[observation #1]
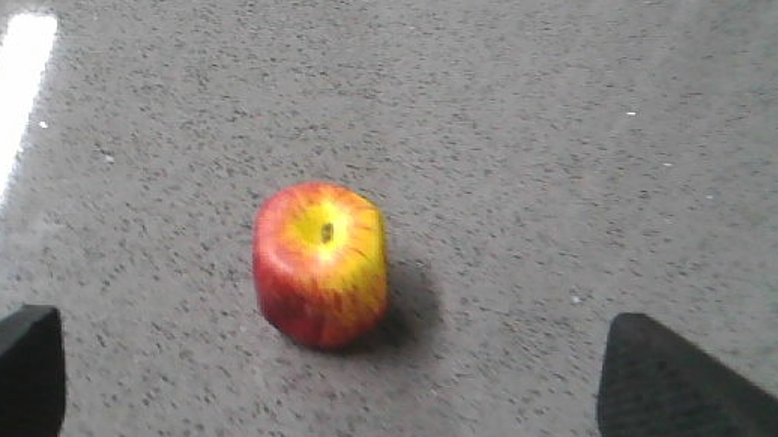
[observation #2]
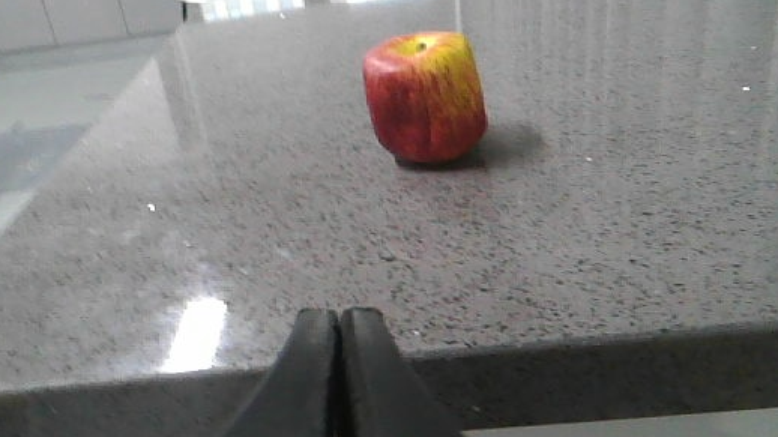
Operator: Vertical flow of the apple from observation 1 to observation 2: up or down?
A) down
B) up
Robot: B) up
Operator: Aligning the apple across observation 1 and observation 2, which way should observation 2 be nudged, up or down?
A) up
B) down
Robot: B) down
